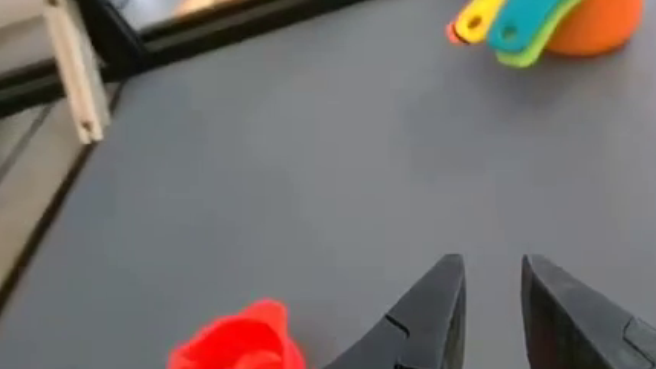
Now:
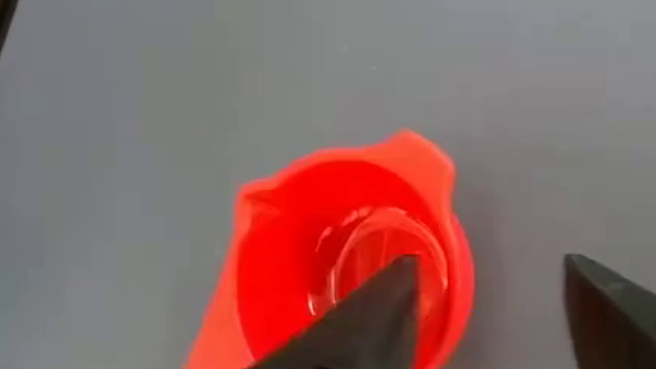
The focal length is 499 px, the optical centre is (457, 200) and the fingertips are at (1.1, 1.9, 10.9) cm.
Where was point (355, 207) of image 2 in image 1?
[238, 356]
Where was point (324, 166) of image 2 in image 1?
[223, 327]
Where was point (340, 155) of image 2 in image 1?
[231, 319]
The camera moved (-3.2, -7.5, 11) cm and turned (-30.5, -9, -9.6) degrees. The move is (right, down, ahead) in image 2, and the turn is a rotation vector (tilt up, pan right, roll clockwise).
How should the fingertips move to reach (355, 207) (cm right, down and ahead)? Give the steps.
Same point in image 1: (238, 356)
Lens distortion: small
Without the rotation = (238, 356) rotated by (30.5, 9, 9.6) degrees = (328, 53)
Shift in y = 53 − 207 = -154 px
Pixels from centre = 53 − 200 = -147 px
Depth = (focal length × move down − pixels from centre × move ahead) ÷ shift = (499 × (-7.5) − (-147) × 11) ÷ (-154) = (-3742.5 − (-1617)) ÷ (-154) = -2125.5 ÷ (-154) = 13.8 cm
Right of the camera = (x − centre x) × depth ÷ focal length = (355 − 457) × 13.8 ÷ 499 = -2.8 cm
Down from the camera = (y − centre y) × depth ÷ focal length = (207 − 200) × 13.8 ÷ 499 = 0.2 cm
Offset = (right, down, depth) − fingertips = (-2.8, 0.2, 13.8) − (1.1, 1.9, 10.9) = (-3.9, -1.7, 2.9) cm
Would closing now pinch that exact spot? no
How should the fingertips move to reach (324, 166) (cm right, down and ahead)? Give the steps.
Same point in image 1: (223, 327)
Lens distortion: small
Without the rotation = (223, 327) rotated by (30.5, 9, 9.6) degrees = (314, 22)
Shift in y = 22 − 166 = -144 px
Pixels from centre = 22 − 200 = -178 px
Depth = (focal length × move down − pixels from centre × move ahead) ÷ shift = (499 × (-7.5) − (-178) × 11) ÷ (-144) = (-3742.5 − (-1958)) ÷ (-144) = -1784.5 ÷ (-144) = 12.4 cm
Right of the camera = (x − centre x) × depth ÷ focal length = (324 − 457) × 12.4 ÷ 499 = -3.3 cm
Down from the camera = (y − centre y) × depth ÷ focal length = (166 − 200) × 12.4 ÷ 499 = -0.8 cm
Offset = (right, down, depth) − fingertips = (-3.3, -0.8, 12.4) − (1.1, 1.9, 10.9) = (-4.4, -2.7, 1.5) cm
Would closing now pinch that exact spot? no
